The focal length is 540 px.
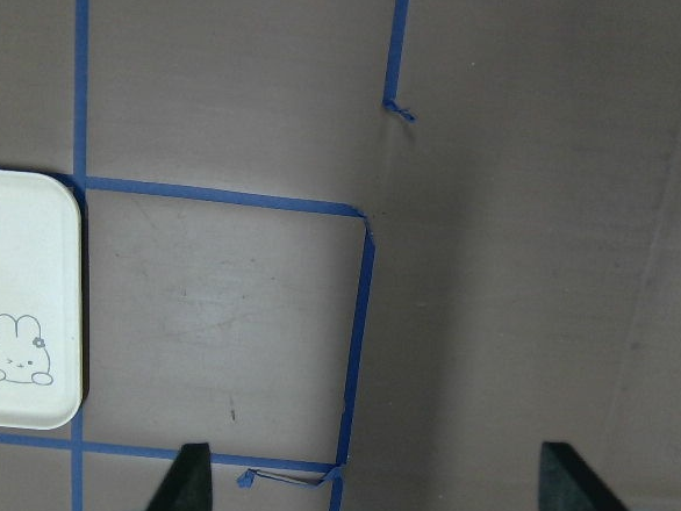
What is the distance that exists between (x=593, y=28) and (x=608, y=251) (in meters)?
0.179

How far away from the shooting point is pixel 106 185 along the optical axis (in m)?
0.436

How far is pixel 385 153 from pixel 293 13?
12.7cm

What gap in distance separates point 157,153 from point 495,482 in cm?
42.0

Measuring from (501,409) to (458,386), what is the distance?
0.046m

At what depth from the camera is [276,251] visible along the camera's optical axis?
0.450 meters

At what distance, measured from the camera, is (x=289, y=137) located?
430 millimetres

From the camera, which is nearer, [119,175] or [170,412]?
[119,175]

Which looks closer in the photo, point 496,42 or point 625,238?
point 496,42

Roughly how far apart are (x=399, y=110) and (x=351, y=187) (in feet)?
0.233

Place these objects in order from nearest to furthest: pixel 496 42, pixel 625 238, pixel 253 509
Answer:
pixel 496 42 → pixel 625 238 → pixel 253 509

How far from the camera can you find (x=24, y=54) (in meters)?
0.412

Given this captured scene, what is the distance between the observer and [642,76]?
16.78 inches

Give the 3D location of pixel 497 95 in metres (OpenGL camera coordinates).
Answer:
(0.124, 0.126, -0.427)

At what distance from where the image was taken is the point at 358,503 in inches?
19.84

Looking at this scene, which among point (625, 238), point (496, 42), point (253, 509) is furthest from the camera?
point (253, 509)

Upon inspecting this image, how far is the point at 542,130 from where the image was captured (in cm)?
43.3

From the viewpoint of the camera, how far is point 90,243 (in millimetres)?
445

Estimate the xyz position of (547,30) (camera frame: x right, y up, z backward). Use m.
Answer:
(0.160, 0.174, -0.417)

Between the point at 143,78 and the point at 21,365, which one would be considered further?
the point at 21,365

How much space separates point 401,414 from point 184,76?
1.113 ft

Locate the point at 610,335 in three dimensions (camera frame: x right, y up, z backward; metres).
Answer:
(0.237, -0.070, -0.473)

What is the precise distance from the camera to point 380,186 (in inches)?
17.33
